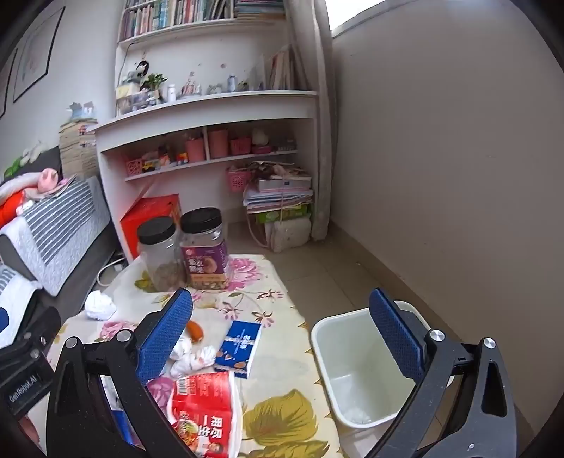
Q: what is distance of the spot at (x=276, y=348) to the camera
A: The estimated depth of the spot at (x=276, y=348) from the camera is 327 mm.
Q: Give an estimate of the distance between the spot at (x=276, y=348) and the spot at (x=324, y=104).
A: The spot at (x=324, y=104) lies at a distance from the spot at (x=276, y=348) of about 884 mm.
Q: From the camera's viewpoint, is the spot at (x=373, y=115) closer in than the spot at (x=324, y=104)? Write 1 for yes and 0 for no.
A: 1
